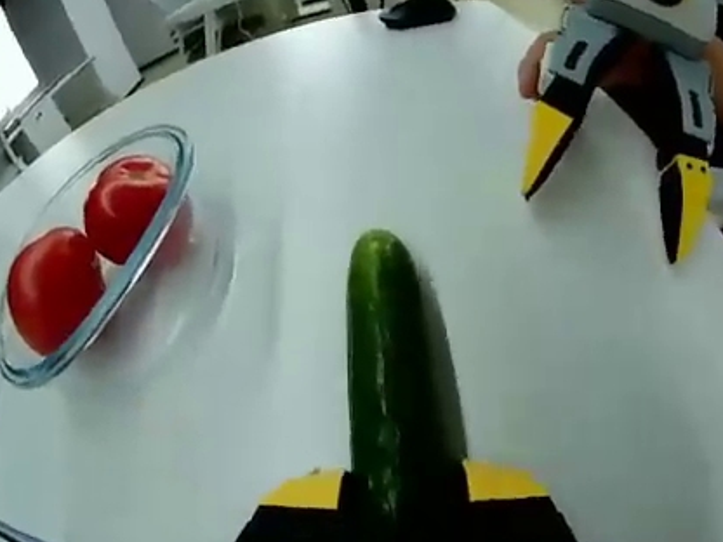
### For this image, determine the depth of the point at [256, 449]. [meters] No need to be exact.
~0.14 m

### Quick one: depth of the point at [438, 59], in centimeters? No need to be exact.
~29 cm

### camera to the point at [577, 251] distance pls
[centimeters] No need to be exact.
~15 cm

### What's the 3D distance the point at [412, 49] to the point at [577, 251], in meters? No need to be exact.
~0.27 m

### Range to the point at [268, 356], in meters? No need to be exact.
~0.16 m

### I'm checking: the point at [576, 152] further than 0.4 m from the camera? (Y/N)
N

